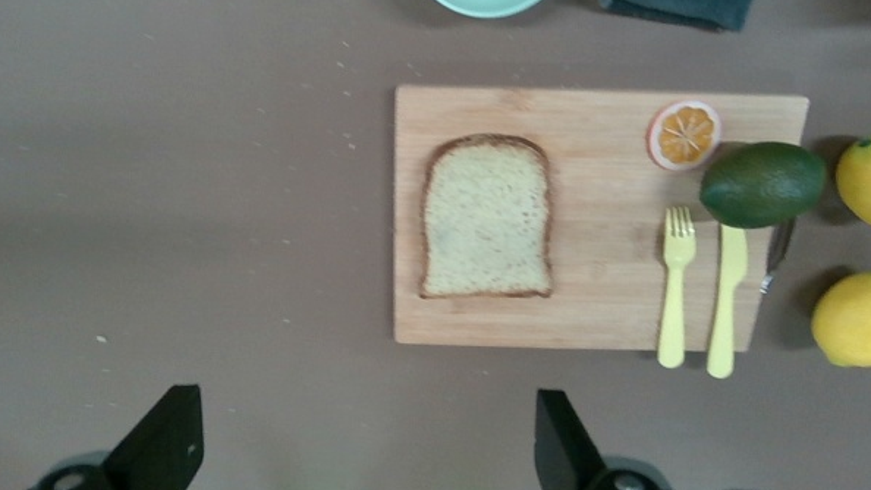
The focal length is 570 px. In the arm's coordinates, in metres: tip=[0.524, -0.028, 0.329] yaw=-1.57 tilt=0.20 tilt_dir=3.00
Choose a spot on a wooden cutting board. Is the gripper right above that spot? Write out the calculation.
Wooden cutting board: pixel (610, 194)
Where the gripper would land: (404, 146)
Gap right in the image ≈ 0.173 m
Gap up in the image ≈ -0.041 m
Image right, in the arm's axes = (cos(yaw), sin(yaw)) = (cos(-1.57), sin(-1.57)) = (0.001, -1.000)
Image up, in the arm's axes = (-sin(yaw), cos(yaw)) = (1.000, 0.001)
Move = gap right × image right + gap up × image up = 0.173 × (0.001, -1.000) + (-0.041) × (1.000, 0.001) = (-0.041, -0.173) m
Goal = tip + move = (0.524, -0.028) + (-0.041, -0.173) = (0.483, -0.201) m
Distance to move = √((-0.041)² + (-0.173)²) = 0.178 m
Lined up (within 0.02 m)? 0.178 ≥ 0.02, so no
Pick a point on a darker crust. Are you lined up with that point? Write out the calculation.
Darker crust: pixel (484, 138)
Where the gripper would land: (404, 146)
Gap right in the image ≈ 0.065 m
Gap up in the image ≈ 0.009 m
Image right, in the arm's axes = (cos(yaw), sin(yaw)) = (cos(-1.57), sin(-1.57)) = (0.001, -1.000)
Image up, in the arm's axes = (-sin(yaw), cos(yaw)) = (1.000, 0.001)
Move = gap right × image right + gap up × image up = 0.065 × (0.001, -1.000) + 0.009 × (1.000, 0.001) = (0.009, -0.065) m
Goal = tip + move = (0.524, -0.028) + (0.009, -0.065) = (0.533, -0.093) m
Distance to move = √(0.009² + (-0.065)²) = 0.066 m
Lined up (within 0.02 m)? 0.066 ≥ 0.02, so no
